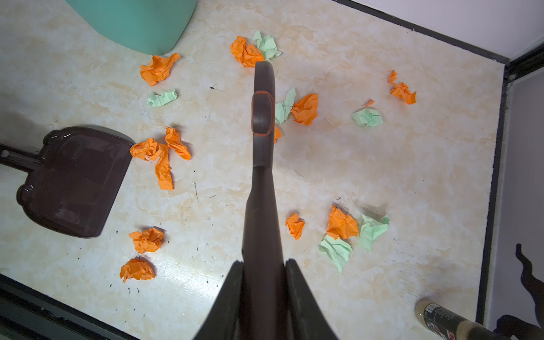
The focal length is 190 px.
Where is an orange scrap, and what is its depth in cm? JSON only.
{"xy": [342, 228], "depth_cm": 32.7}
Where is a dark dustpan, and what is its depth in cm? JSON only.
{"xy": [67, 194], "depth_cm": 32.9}
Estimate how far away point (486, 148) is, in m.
0.376
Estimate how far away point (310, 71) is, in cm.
39.6
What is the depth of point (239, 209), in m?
0.337
